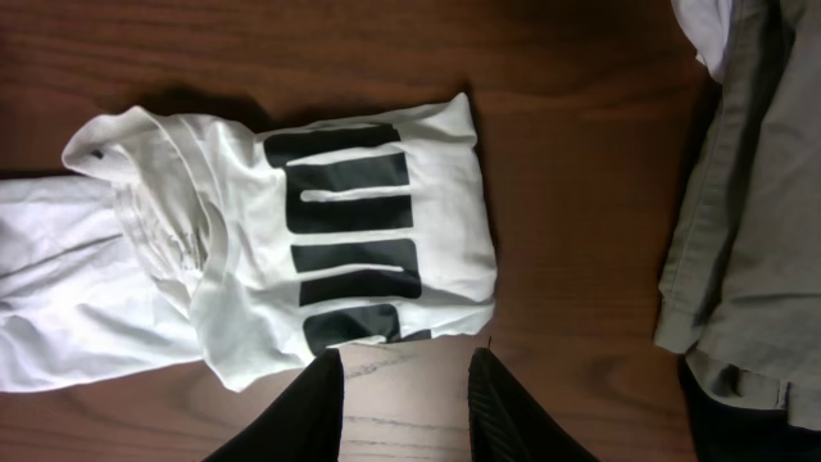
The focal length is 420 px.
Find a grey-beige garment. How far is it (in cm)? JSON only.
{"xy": [739, 286], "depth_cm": 26.4}
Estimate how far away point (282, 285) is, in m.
0.288
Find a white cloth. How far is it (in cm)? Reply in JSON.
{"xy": [706, 34], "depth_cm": 27.4}
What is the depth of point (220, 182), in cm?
27.9
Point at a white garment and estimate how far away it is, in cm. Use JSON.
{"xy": [249, 262], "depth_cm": 28.7}
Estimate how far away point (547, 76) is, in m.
0.291
